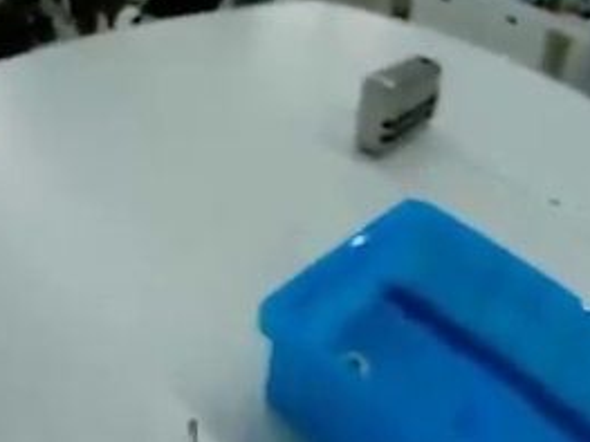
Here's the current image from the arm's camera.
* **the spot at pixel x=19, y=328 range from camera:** 20.4 cm.
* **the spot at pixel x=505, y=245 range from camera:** 32.0 cm.
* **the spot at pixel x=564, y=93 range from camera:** 74.0 cm.
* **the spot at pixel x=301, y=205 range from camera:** 32.5 cm.
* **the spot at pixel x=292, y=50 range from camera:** 64.5 cm.
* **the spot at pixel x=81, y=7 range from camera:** 201.1 cm.
